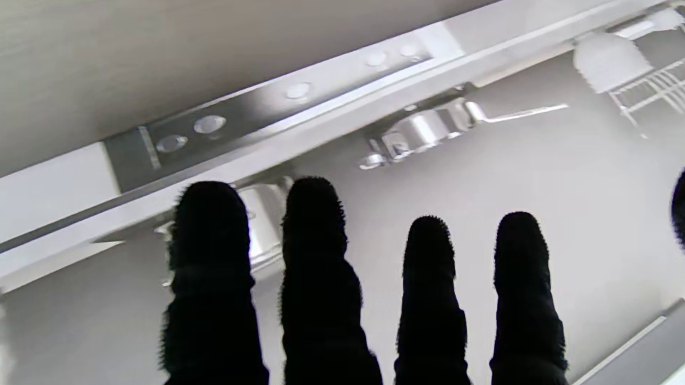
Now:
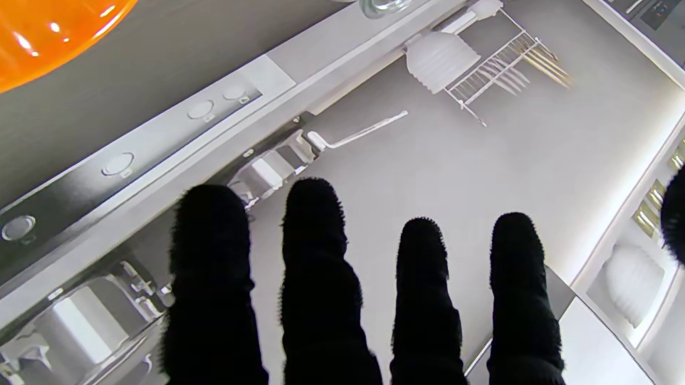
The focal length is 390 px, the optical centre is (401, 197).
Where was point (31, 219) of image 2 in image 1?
[221, 119]
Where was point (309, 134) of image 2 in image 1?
[468, 103]
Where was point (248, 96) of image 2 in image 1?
[419, 56]
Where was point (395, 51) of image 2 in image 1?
[565, 44]
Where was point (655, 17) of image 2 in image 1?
out of view
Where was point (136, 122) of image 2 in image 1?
[322, 56]
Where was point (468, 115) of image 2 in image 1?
[628, 122]
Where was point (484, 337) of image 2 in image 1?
[603, 352]
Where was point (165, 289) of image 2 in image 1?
hidden
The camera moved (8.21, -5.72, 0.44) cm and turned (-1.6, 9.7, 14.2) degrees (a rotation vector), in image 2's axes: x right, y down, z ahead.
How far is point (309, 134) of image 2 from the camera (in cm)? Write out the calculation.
In image 1: (468, 103)
Lens distortion: small
Corrected for the turn = (468, 103) rotated by (1.6, -9.7, -14.2) degrees = (376, 87)
Shift in x = 376 − 309 = 67 px
Pixels from centre = 376 − 401 = -25 px
Depth = (focal length × move right − pixels from centre × move ahead) / shift = (390 × 8.21 − (-25) × 0.44) / 67 = (3201.9 − (-11)) / 67 = 3212.9 / 67 = 48.0 cm
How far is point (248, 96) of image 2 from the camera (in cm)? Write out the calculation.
In image 1: (419, 56)
Lens distortion: small
Corrected for the turn = (419, 56) rotated by (1.6, -9.7, -14.2) degrees = (316, 50)
Shift in x = 316 − 248 = 68 px
Pixels from centre = 316 − 401 = -85 px
Depth = (focal length × move right − pixels from centre × move ahead) / shift = (390 × 8.21 − (-85) × 0.44) / 68 = (3201.9 − (-37.4)) / 68 = 3239.3 / 68 = 47.6 cm
